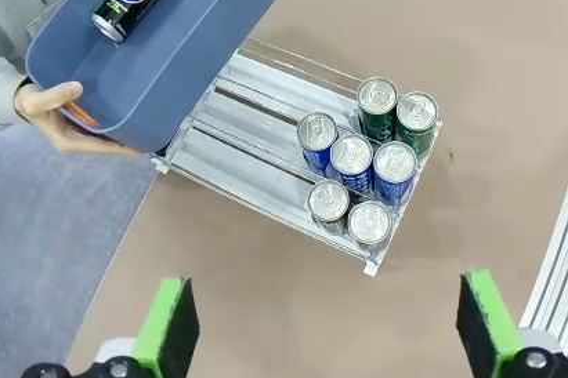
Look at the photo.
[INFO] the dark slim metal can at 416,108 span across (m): 0.05
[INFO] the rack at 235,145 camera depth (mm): 765
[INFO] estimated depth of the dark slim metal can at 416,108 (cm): 61
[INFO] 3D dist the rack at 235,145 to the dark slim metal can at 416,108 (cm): 30
